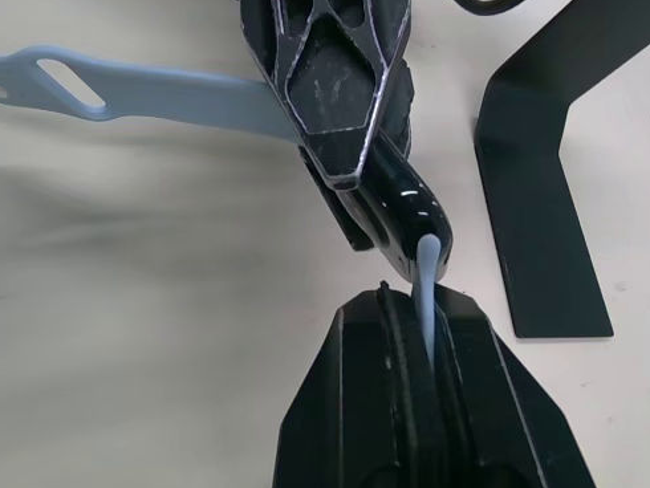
**Work out how far the strap at (427, 279) is from pixel (175, 150). (in centimetres) Digits only.**
11.7

**What depth does the camera see pixel (112, 344) at? (in centimetres) Digits only.**
13.9

**For this image, determine the depth of the strap at (427, 279). (in centimetres) Digits only.**
7.7

**Measure pixel (112, 344) to pixel (580, 7), straight line. (in centimetres) Digits only.**
19.6

